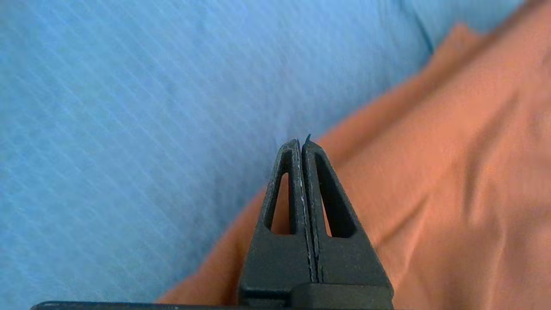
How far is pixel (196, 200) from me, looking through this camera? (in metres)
0.140 m
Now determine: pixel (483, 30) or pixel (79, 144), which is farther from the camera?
pixel (483, 30)
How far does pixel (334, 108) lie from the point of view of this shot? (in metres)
0.168 m
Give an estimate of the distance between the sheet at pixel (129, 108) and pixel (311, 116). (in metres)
0.096 m
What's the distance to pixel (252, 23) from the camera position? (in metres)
0.159 m
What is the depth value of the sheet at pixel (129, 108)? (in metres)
0.136 m
